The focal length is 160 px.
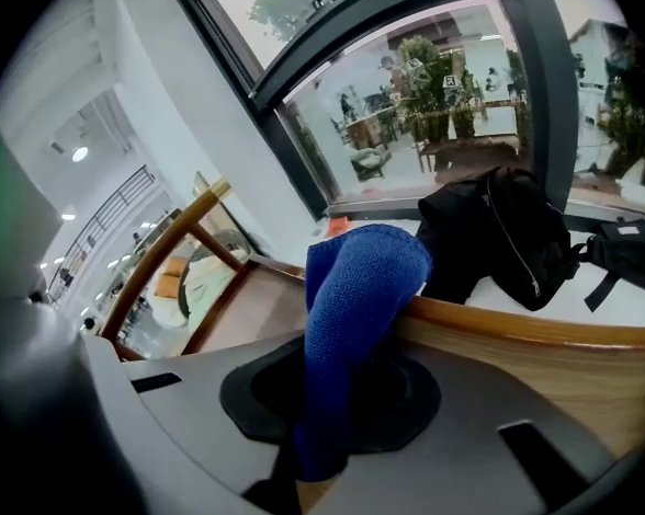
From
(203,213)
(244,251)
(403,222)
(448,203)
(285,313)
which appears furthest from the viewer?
(244,251)

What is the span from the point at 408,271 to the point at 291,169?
79.4cm

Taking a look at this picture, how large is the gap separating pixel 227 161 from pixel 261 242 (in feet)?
1.509

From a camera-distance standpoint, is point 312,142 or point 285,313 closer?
point 285,313

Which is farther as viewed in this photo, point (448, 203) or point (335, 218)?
point (335, 218)

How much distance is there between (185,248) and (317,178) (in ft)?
4.621

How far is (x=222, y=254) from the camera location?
0.823 ft

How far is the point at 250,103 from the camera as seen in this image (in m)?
0.512

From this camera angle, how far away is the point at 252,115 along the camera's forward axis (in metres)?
0.538

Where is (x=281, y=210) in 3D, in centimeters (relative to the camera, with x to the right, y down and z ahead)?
(-19.2, -21.4, 74.2)

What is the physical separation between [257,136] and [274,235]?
44.2 centimetres

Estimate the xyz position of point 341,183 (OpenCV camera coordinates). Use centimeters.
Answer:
(11.1, -43.9, 92.5)

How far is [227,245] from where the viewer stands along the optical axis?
880 millimetres

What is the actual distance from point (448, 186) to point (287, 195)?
643 millimetres

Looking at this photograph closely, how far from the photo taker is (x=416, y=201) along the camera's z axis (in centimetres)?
53.4

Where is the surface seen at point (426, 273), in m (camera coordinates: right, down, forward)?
(0.051, 0.008, 0.073)

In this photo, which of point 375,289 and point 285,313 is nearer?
point 375,289

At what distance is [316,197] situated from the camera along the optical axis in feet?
2.742

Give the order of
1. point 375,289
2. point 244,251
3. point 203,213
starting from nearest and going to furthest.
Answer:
1. point 375,289
2. point 203,213
3. point 244,251

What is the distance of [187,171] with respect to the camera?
84.3cm

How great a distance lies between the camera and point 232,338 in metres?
0.185

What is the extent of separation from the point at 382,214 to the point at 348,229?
0.166 metres

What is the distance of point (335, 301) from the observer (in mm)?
72
